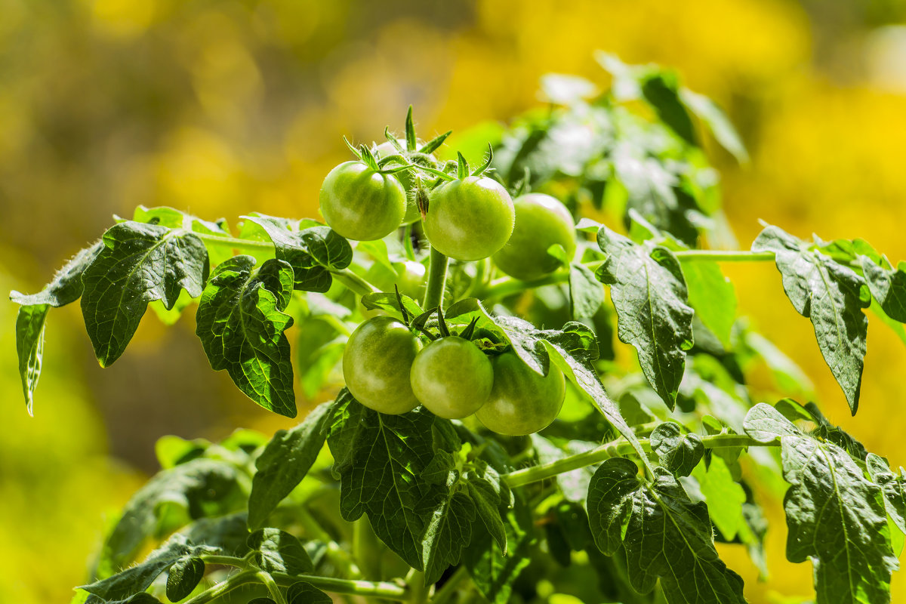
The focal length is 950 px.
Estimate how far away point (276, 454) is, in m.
0.303
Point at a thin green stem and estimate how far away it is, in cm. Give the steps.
Position in the image: (615, 453)
Edges: (503, 475), (775, 442)
Span in pixels = sqrt((775 - 503)**2 + (475 - 442)**2) = 274 px
Actual span ~ 7.9 cm
Depth = focal length * actual span / span in pixels = 950 * 7.9 / 274 = 27.4 cm
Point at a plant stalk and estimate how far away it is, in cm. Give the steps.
Position in the image: (436, 280)
Edges: (431, 308), (439, 252)
Span in pixels = sqrt((439 - 431)**2 + (308 - 252)**2) = 57 px
Actual span ~ 1.6 cm
Depth = focal length * actual span / span in pixels = 950 * 1.6 / 57 = 26.7 cm
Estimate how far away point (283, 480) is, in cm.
29.7
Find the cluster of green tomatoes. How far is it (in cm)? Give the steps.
Position in the image: (458, 237)
Edges: (412, 142), (488, 427)
Span in pixels = sqrt((488 - 412)**2 + (427 - 142)**2) = 295 px
Actual span ~ 7.8 cm
Depth = focal length * actual span / span in pixels = 950 * 7.8 / 295 = 25.1 cm
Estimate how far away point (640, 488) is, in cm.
25.4
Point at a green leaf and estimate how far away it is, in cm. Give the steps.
Position in the image: (824, 304)
Edges: (775, 226), (857, 409)
Span in pixels = sqrt((857 - 775)**2 + (409 - 226)**2) = 201 px
Actual span ~ 5.9 cm
Depth = focal length * actual span / span in pixels = 950 * 5.9 / 201 = 27.9 cm
